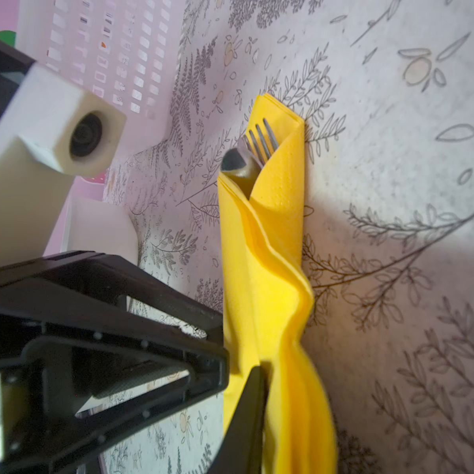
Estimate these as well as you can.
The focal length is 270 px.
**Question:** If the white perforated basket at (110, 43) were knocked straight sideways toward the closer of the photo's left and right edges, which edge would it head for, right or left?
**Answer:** left

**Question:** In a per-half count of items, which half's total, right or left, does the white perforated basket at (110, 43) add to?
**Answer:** left

